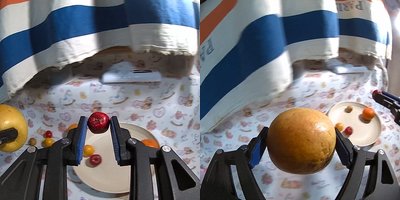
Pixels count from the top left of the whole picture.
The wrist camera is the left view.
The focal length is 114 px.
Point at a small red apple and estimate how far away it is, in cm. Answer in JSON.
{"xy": [98, 122], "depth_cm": 11.8}
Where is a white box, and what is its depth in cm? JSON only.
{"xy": [132, 76], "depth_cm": 23.9}
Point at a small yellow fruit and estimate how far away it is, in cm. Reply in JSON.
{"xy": [88, 150], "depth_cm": 22.1}
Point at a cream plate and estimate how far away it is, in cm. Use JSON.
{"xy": [107, 177], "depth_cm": 17.3}
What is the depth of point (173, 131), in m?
0.25
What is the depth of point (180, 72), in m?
0.25
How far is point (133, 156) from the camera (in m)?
0.06
